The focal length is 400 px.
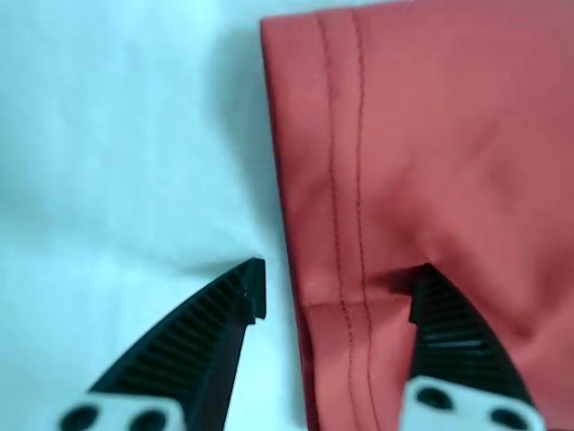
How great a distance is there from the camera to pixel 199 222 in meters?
0.113

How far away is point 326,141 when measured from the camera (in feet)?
0.335

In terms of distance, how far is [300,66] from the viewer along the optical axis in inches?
3.75

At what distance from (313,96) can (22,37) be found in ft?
0.220

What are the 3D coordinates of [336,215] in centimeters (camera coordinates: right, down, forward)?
(1.3, 0.0, 11.1)

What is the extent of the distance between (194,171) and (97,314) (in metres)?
0.059

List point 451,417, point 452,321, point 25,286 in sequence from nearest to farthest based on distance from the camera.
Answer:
1. point 451,417
2. point 452,321
3. point 25,286

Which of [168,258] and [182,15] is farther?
[168,258]

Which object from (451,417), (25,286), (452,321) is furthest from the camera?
(25,286)

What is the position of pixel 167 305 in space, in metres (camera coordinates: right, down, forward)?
(-0.038, 0.028, 0.126)

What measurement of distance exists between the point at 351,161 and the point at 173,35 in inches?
2.03

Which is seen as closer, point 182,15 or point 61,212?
point 182,15

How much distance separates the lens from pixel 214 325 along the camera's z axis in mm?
100

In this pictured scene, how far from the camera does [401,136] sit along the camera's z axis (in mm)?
105

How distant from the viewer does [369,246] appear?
0.381 feet

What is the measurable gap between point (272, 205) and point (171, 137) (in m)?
0.031

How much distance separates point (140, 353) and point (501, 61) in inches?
4.27

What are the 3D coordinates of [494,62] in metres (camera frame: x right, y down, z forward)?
(0.050, -0.037, 0.099)

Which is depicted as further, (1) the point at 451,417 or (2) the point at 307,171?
(2) the point at 307,171

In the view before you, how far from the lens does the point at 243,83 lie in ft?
0.317

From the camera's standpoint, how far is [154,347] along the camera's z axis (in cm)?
9.1

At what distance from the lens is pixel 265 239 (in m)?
0.116

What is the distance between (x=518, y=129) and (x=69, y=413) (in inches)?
4.74
